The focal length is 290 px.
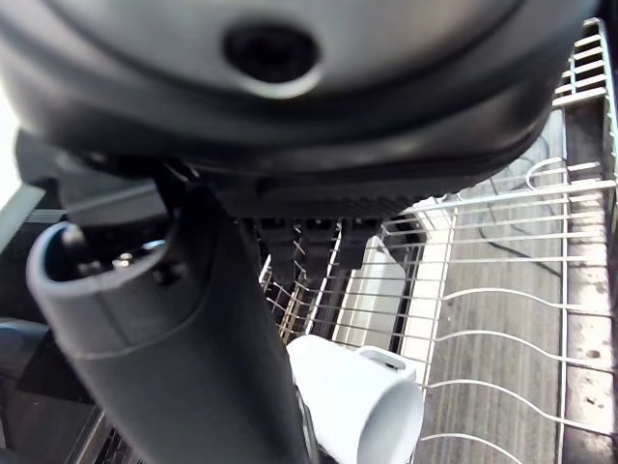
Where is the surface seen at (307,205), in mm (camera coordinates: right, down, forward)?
(0, -9, 72)

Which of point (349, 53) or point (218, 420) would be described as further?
point (218, 420)

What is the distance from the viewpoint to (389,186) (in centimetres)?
6.4

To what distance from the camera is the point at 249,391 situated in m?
0.066

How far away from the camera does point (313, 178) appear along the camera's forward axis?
0.198ft

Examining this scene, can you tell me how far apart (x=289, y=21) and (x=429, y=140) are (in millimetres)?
31

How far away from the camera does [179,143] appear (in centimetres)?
5.0

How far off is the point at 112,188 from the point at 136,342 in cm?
2.6

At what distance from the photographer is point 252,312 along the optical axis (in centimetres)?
6.4

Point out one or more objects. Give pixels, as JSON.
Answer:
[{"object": "cup", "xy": [358, 395]}]

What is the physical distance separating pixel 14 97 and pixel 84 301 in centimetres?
3.2

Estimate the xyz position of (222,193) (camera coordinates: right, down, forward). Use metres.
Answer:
(-0.018, -0.011, 0.063)

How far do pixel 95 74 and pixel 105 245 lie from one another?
0.090ft

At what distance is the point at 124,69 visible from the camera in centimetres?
4.1

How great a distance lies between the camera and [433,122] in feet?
0.169

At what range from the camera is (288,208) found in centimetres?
7.2

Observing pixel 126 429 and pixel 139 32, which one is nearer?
pixel 139 32
